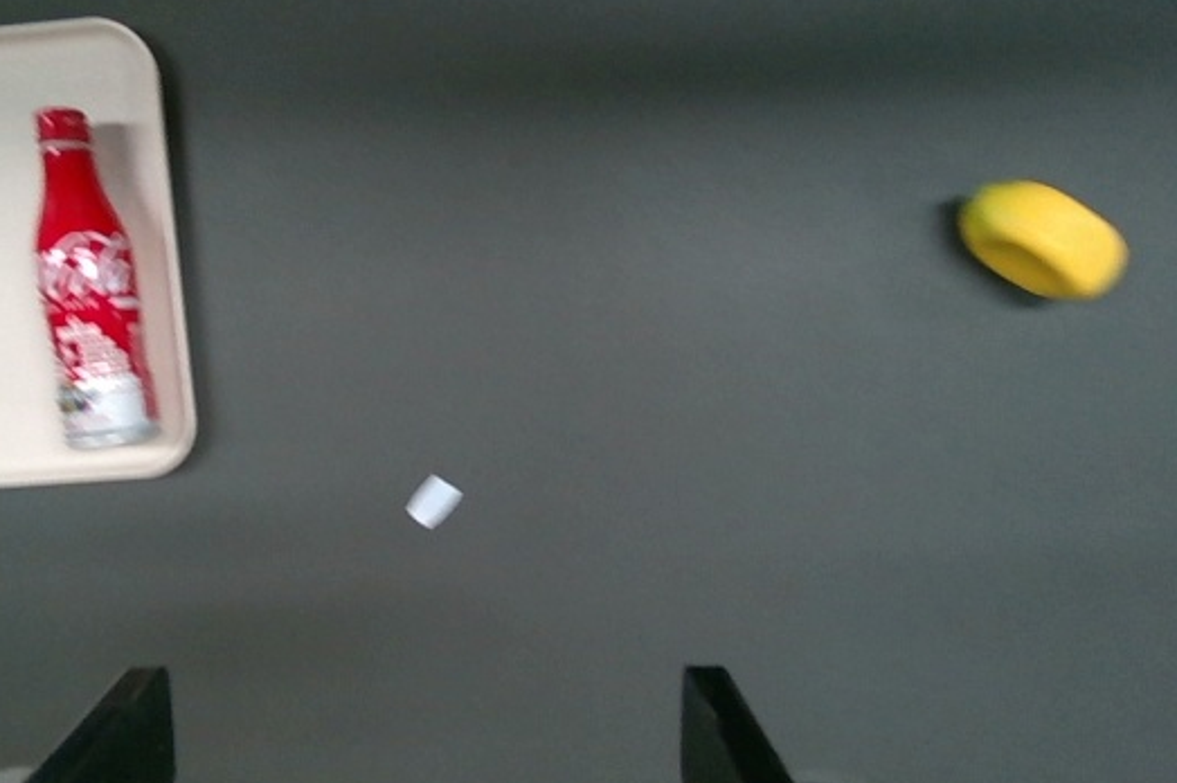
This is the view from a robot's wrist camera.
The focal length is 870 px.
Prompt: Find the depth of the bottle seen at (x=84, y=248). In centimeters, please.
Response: 48.0

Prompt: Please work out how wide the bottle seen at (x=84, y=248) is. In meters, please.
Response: 0.051

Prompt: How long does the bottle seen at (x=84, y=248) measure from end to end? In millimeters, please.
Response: 191

